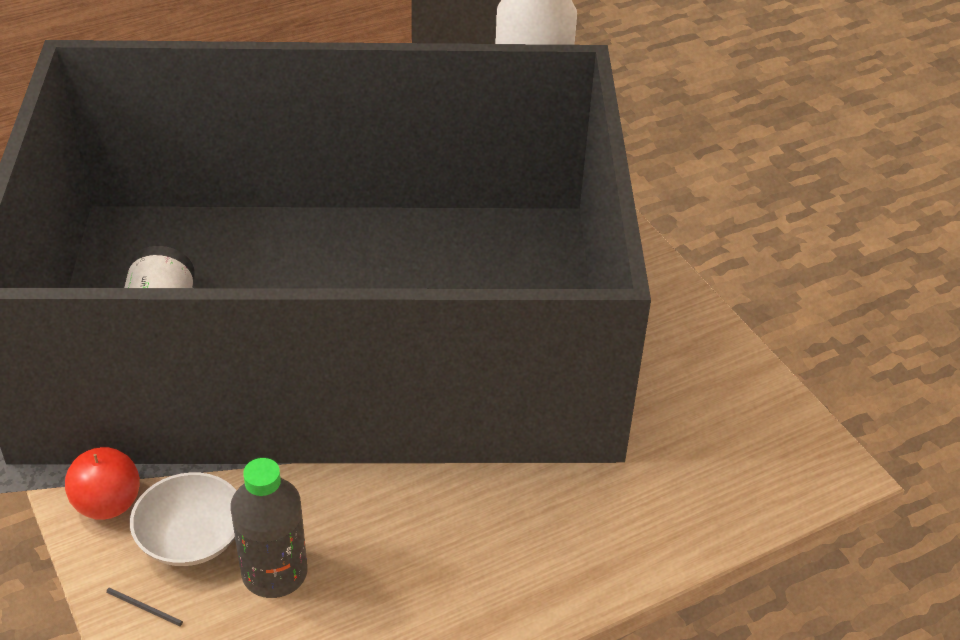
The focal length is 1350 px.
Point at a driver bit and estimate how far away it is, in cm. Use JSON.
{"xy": [144, 607], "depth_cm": 119.1}
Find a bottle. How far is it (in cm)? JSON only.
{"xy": [269, 531], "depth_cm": 114.0}
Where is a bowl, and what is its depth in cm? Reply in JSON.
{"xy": [184, 519], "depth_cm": 126.1}
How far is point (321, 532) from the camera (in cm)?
126.0
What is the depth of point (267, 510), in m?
1.135
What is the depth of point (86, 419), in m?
1.264
